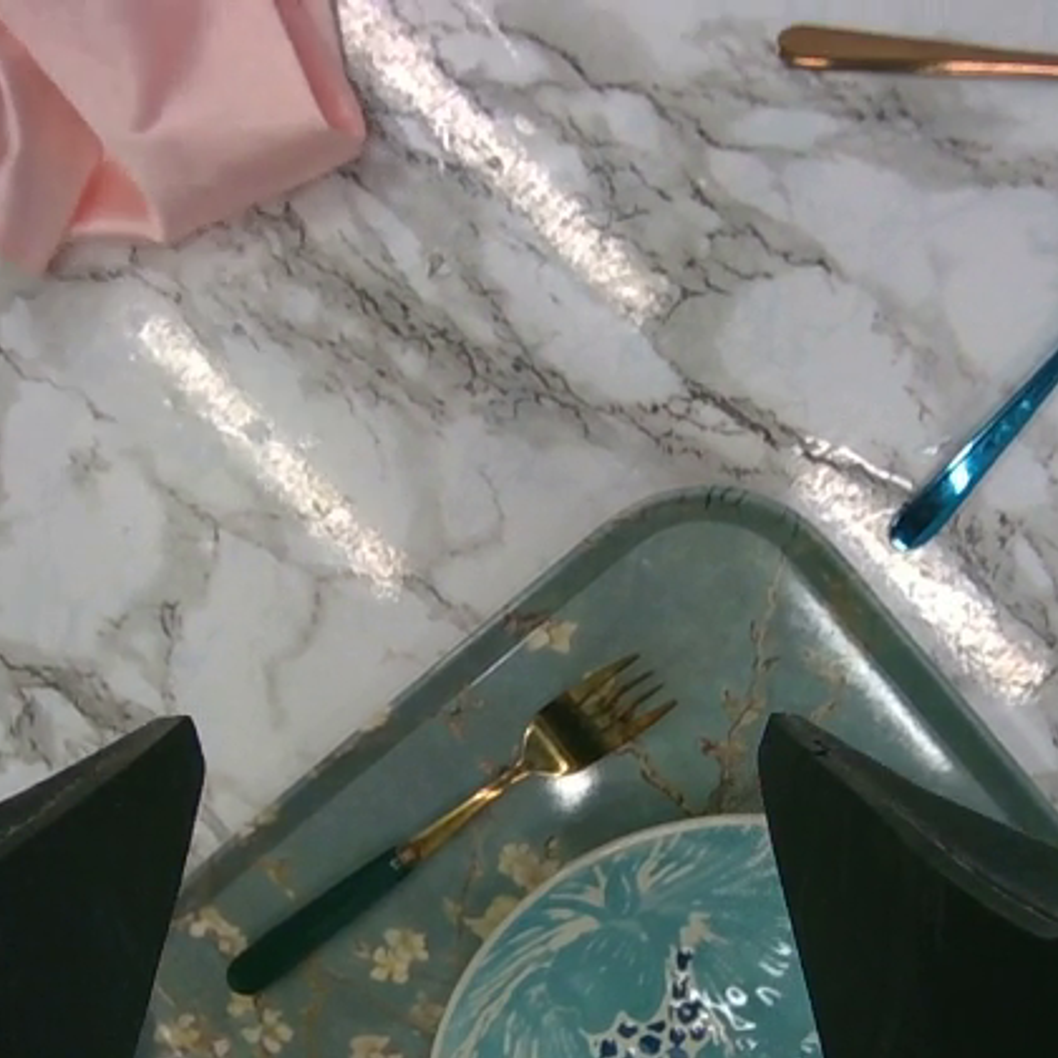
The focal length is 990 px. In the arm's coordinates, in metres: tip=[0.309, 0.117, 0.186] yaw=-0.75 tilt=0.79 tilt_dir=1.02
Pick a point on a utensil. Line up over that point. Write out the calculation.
Utensil: pixel (595, 716)
Going straight down, the gripper lands at: (597, 622)
Error right in the image ≈ 0.000 m
Error up in the image ≈ -0.029 m
Image right, in the arm's axes = (cos(yaw), sin(yaw)) = (cos(-0.75), sin(-0.75)) = (0.732, -0.682)
Image up, in the arm's axes = (-sin(yaw), cos(yaw)) = (0.682, 0.732)
Move = error right × image right + error up × image up = 0.000 × (0.732, -0.682) + (-0.029) × (0.682, 0.732) = (-0.020, -0.021) m
New position = tip + move = (0.309, 0.117) + (-0.020, -0.021) = (0.289, 0.096) m
Length of the move = √((-0.020)² + (-0.021)²) = 0.029 m
Lined up before moving (within 0.02 m)? 0.029 ≥ 0.02, so no
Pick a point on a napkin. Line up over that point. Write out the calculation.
Napkin: pixel (142, 119)
Going straight down, the gripper lands at: (597, 622)
Error right in the image ≈ -0.133 m
Error up in the image ≈ 0.153 m
Image right, in the arm's axes = (cos(yaw), sin(yaw)) = (cos(-0.75), sin(-0.75)) = (0.732, -0.682)
Image up, in the arm's axes = (-sin(yaw), cos(yaw)) = (0.682, 0.732)
Move = error right × image right + error up × image up = -0.133 × (0.732, -0.682) + 0.153 × (0.682, 0.732) = (0.007, 0.203) m
New position = tip + move = (0.309, 0.117) + (0.007, 0.203) = (0.316, 0.320) m
Length of the move = √(0.007² + 0.203²) = 0.203 m
Lined up before moving (within 0.02 m)? 0.203 ≥ 0.02, so no
